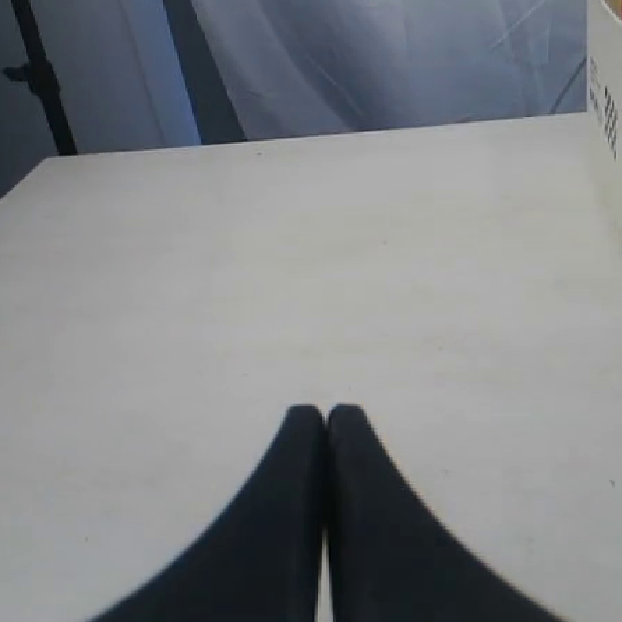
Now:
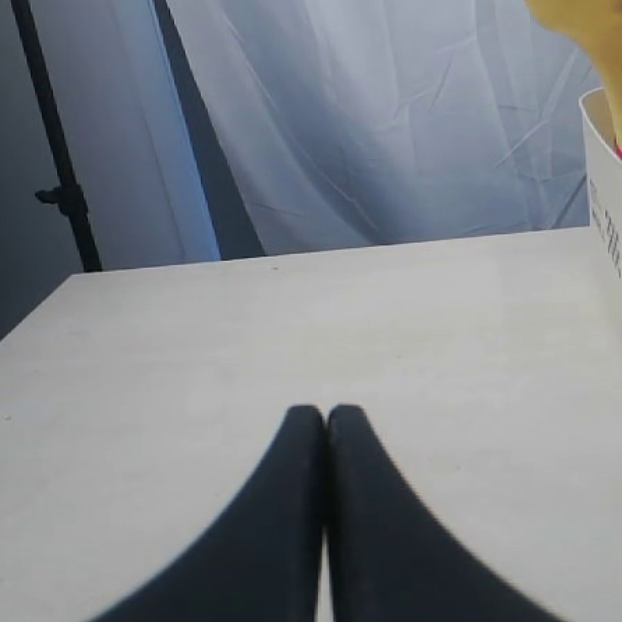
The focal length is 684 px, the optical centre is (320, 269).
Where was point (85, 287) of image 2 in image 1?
[61, 171]
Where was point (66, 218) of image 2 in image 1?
[37, 97]
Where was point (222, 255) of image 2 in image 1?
[202, 140]
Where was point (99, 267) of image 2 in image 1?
[74, 149]
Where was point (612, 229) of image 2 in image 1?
[611, 107]
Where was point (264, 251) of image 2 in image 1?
[245, 136]
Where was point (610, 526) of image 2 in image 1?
[588, 403]
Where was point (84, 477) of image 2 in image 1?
[62, 357]
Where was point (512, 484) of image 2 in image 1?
[493, 364]
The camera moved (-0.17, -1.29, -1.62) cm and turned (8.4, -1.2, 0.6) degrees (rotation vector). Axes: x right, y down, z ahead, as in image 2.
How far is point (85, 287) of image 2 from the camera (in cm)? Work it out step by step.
Same point in image 1: (61, 171)
Lens distortion: small
With the camera's turn undone = (61, 171) rotated by (-8.4, 1.2, -0.6) degrees = (79, 275)
Disparity in y = 275 - 287 = -12 px
Pixels from centre = 275 - 269 = 6 px
Depth = (focal length * move down - pixels from centre * move ahead) / disparity = (684 * (-1.29) - 6 * (-1.62)) / (-12) = (-882.36 - (-9.72)) / (-12) = -872.64 / (-12) = 72.7 cm
